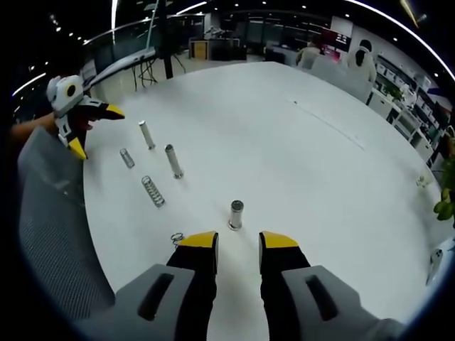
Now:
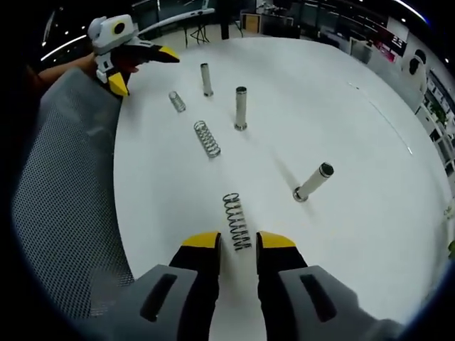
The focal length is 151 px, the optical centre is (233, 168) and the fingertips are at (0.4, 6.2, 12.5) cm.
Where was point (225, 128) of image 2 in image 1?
[166, 178]
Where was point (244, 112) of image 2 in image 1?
[177, 164]
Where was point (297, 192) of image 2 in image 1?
[230, 223]
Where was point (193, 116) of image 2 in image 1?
[141, 170]
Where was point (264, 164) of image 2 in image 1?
[200, 205]
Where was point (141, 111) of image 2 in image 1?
[100, 168]
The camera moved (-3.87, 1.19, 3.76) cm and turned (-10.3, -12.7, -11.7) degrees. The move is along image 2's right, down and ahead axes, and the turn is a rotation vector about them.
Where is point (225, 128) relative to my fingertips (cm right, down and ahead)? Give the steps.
Match in image 1: (166, 178)
Lens distortion: too large to triangulate
Depth ≈ 18.9 cm
Right of the camera ≈ -1.1 cm
Down from the camera ≈ -5.2 cm
Offset = (right, down, depth) − fingertips = (-1.1, -5.2, 18.9) − (0.4, 6.2, 12.5) = (-1.5, -11.4, 6.4) cm
If I closed now, would that point be between the fingertips? no
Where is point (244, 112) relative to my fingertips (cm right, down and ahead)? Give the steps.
Match in image 1: (177, 164)
Lens distortion: too large to triangulate
Depth ≈ 16.7 cm
Right of the camera ≈ 1.3 cm
Down from the camera ≈ -6.6 cm
Offset = (right, down, depth) − fingertips = (1.3, -6.6, 16.7) − (0.4, 6.2, 12.5) = (0.9, -12.8, 4.2) cm
If I closed now, would that point be between the fingertips? no
